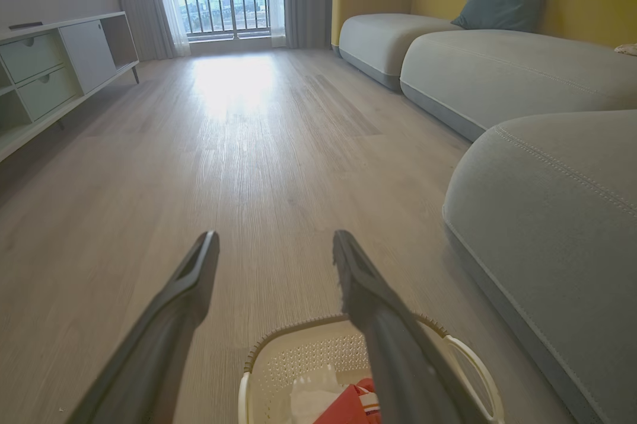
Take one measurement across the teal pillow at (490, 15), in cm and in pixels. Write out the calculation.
Physical size ≈ 38.7 cm
Edge pixels: (459, 15), (540, 15)
Size in pixels = 540 - 459 = 81 px
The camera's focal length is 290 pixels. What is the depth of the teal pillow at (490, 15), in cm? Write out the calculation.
Distance = focal length * physical size / size in pixels = 290 * 38.7 / 81 = 138.6 cm
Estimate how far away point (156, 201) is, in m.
0.960
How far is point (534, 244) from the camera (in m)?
0.431
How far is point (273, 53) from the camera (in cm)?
296.9
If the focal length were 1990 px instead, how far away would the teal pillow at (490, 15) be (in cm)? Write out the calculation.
Distance = focal length * physical size / size in pixels = 1990 * 38.7 / 81 = 950.8 cm
